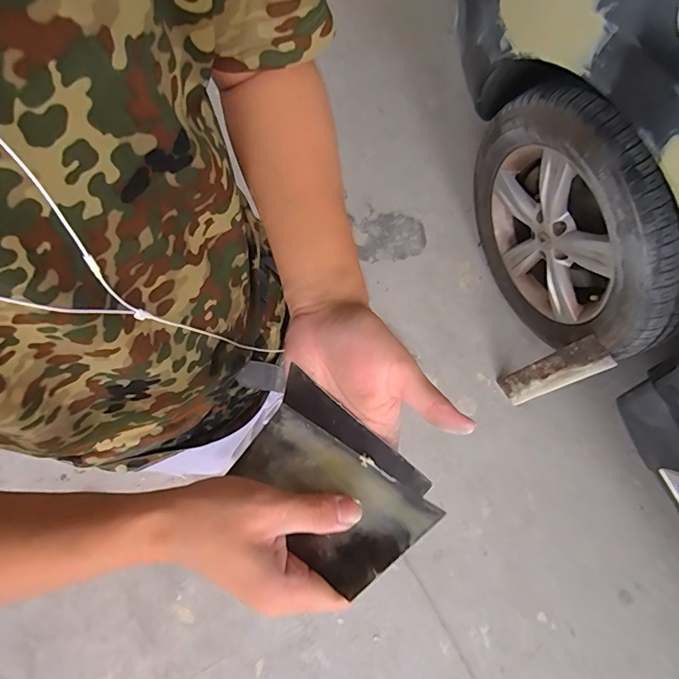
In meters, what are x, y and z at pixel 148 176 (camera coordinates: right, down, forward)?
(-0.110, -0.094, 0.260)

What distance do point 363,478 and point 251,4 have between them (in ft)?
1.040

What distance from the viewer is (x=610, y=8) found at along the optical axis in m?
0.678

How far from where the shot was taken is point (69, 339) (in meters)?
0.271

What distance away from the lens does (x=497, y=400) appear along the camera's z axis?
1324 mm

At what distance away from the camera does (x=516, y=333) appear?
1.341 metres

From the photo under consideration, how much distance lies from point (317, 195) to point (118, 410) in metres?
0.239

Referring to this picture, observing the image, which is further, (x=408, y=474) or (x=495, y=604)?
(x=495, y=604)

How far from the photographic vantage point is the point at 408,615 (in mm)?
1172

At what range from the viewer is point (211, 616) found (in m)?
1.204

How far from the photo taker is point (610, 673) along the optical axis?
1149 millimetres

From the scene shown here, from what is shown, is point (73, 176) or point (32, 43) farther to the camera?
point (73, 176)

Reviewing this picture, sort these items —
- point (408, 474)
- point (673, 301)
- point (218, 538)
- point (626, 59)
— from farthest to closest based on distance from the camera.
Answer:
point (673, 301)
point (626, 59)
point (408, 474)
point (218, 538)

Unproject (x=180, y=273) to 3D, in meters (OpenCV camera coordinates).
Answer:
(-0.114, -0.047, 0.322)

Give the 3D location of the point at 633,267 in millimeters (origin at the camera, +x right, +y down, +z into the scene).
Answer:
(573, -141, 874)

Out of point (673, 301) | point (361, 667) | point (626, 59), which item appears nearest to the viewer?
point (626, 59)

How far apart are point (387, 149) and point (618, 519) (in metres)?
1.356

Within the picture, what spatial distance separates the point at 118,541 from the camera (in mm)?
268

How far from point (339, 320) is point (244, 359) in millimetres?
182

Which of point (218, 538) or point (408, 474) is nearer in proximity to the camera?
point (218, 538)

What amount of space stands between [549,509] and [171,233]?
1297 mm

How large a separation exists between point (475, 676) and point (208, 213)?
133.8 centimetres

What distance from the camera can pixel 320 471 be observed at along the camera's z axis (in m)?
0.308
